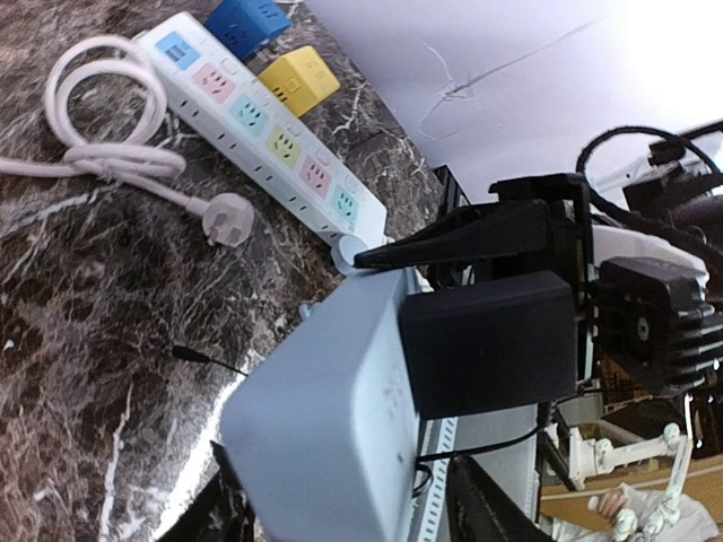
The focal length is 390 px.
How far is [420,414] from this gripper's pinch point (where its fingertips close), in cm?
2.6

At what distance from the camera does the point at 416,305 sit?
110mm

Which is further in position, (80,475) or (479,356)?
(80,475)

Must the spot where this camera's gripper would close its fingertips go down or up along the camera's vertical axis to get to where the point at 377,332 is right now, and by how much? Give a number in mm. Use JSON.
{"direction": "up", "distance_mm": 41}

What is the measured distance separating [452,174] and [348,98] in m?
0.320

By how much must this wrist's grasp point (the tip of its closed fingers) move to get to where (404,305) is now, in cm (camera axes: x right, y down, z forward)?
(1.3, -4.4, 2.1)

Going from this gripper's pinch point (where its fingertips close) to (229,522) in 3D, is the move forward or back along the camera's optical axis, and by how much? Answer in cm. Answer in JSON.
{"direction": "back", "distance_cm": 2.9}

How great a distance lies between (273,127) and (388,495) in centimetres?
31.5

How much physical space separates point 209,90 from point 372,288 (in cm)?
24.3

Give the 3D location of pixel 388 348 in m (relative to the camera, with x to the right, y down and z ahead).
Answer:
(0.008, 0.017, 0.087)

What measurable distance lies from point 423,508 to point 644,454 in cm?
87.1

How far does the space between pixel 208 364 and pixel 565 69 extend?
69.5cm

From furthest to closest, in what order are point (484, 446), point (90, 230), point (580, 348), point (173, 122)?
point (484, 446), point (173, 122), point (90, 230), point (580, 348)

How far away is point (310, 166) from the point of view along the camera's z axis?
346 millimetres

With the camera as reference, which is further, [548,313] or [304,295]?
[304,295]

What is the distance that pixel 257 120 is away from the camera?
0.306m

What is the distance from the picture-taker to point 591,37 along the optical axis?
0.486 m

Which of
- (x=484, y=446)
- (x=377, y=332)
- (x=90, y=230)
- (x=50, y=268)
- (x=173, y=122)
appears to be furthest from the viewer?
(x=484, y=446)

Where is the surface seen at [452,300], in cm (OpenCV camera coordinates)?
(2.8, 0.8, 10.5)

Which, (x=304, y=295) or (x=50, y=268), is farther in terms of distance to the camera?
(x=304, y=295)

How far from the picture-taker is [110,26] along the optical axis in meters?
0.237

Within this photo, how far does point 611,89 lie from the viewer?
1.764ft

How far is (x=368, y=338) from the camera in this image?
0.079 meters

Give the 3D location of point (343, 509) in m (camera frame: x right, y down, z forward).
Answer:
(-0.001, 0.041, 0.059)

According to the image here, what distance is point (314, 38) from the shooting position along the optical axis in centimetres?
49.2

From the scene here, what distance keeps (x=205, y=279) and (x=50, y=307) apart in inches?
4.43

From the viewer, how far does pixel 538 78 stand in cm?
57.1
